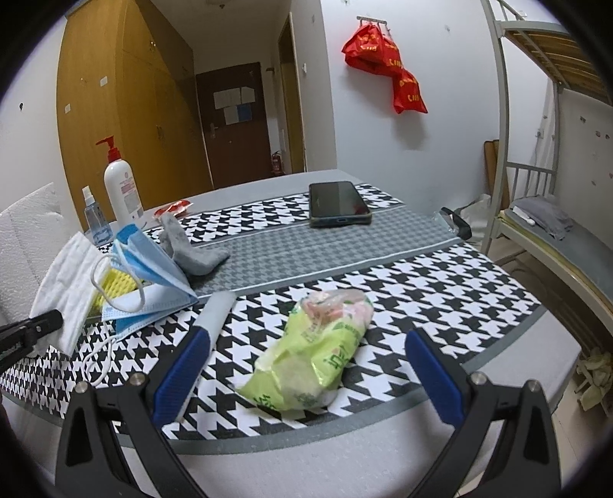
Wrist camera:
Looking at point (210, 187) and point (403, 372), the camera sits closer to point (403, 372).
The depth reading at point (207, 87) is 2.68 m.
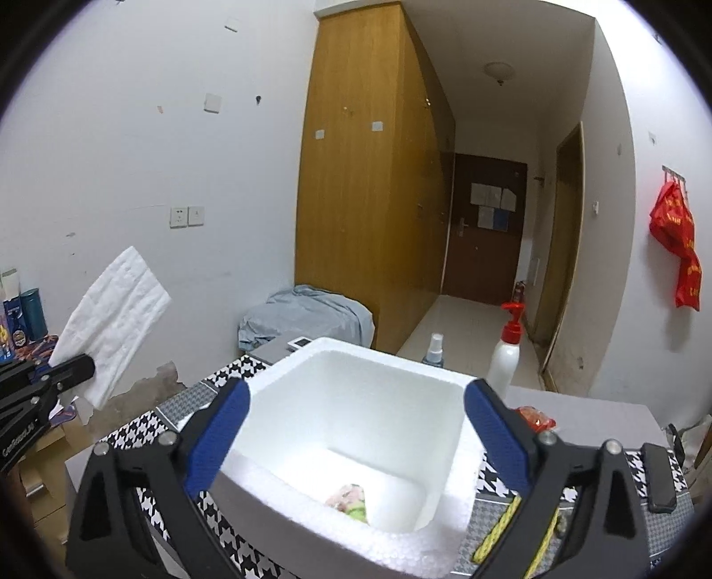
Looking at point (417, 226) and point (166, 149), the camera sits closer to point (166, 149).
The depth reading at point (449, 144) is 2.79 m.
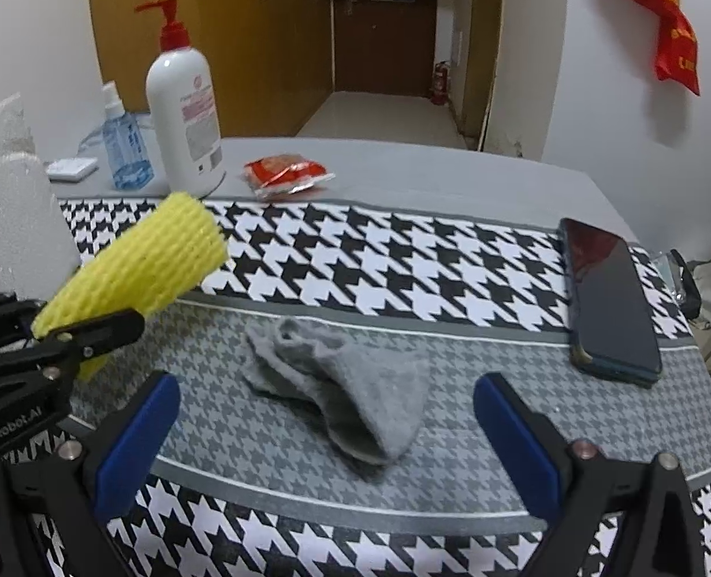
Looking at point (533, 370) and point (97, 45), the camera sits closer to point (533, 370).
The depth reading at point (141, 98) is 1.17 m.
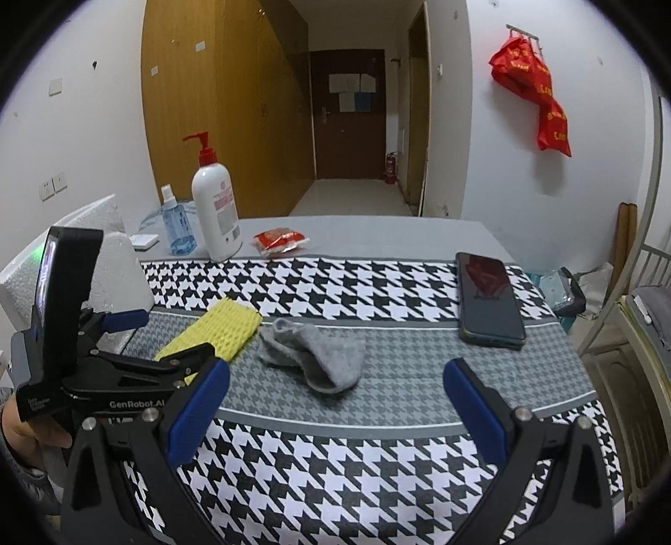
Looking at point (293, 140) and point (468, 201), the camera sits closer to point (468, 201).
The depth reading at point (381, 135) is 3.17 m.
